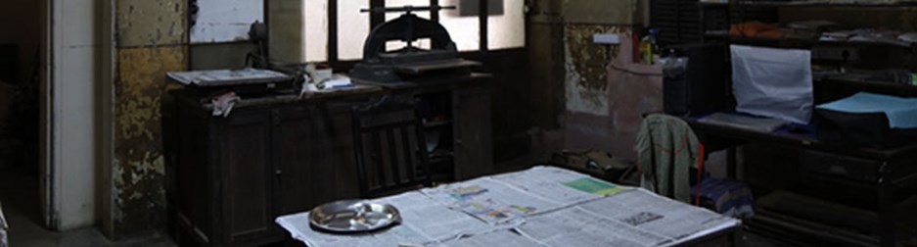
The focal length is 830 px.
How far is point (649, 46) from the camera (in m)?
6.258
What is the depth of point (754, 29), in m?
5.148
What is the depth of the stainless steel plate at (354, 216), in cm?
309.4
